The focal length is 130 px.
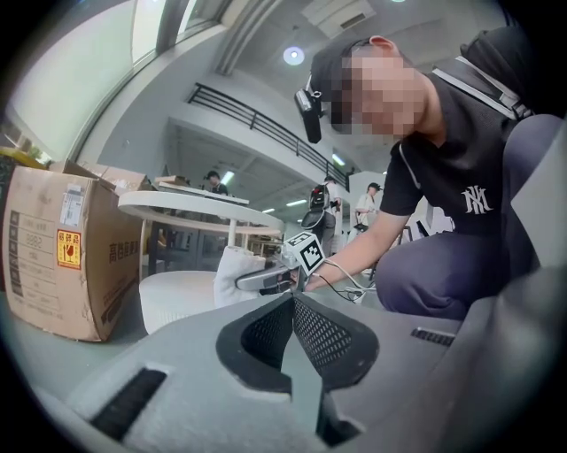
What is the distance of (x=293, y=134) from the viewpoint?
396.9cm

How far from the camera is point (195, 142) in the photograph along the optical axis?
2.856 meters

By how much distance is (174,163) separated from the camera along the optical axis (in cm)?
345.5

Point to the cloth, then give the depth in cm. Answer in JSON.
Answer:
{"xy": [230, 275], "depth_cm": 22.5}

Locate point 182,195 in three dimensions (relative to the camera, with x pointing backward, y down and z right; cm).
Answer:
(-19.4, -5.1, -17.9)

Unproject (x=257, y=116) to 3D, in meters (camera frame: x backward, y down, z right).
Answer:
(-3.100, -3.088, -0.825)

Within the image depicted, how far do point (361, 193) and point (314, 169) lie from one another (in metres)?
2.739

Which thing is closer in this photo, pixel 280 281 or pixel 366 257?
pixel 280 281

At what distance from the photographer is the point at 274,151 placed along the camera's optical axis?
10.435 ft

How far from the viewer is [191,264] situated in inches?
40.54

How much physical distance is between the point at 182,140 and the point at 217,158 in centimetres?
118.0

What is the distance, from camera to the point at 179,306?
0.258m

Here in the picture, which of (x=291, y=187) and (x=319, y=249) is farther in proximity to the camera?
(x=291, y=187)

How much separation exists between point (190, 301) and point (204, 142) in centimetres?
402.8

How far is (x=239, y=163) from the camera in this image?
3857 mm

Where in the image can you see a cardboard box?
(62,257)

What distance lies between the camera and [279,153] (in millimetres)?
3287

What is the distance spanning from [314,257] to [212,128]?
10.565ft

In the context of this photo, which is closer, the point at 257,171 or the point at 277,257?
the point at 277,257
